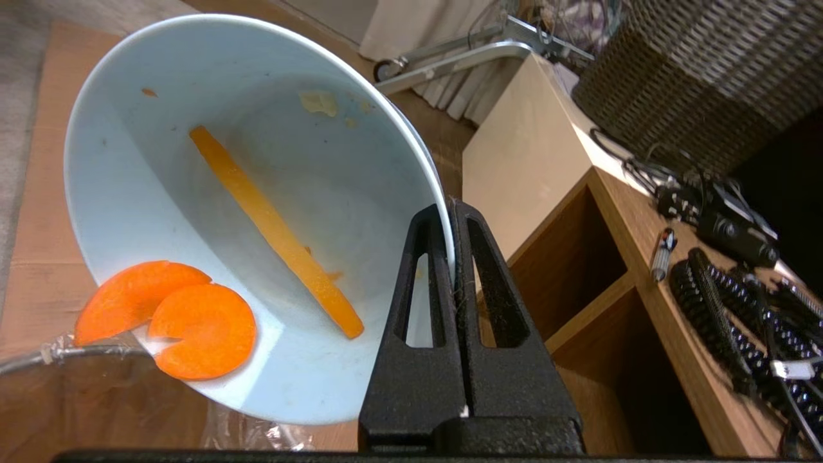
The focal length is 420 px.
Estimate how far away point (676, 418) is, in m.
0.434
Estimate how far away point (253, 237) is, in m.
0.169
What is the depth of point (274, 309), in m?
0.170
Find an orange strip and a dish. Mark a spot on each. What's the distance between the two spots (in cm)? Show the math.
Orange strip: pixel (276, 235), depth: about 16.2 cm
Dish: pixel (244, 148), depth: about 15.4 cm
Offset in the image plane: about 3.3 cm
Depth offset = 16.2 - 15.4 = 0.8 cm
Total distance = sqrt(offset in the image plane^2 + depth offset^2) = sqrt(3.3^2 + 0.8^2) = 3.4 cm
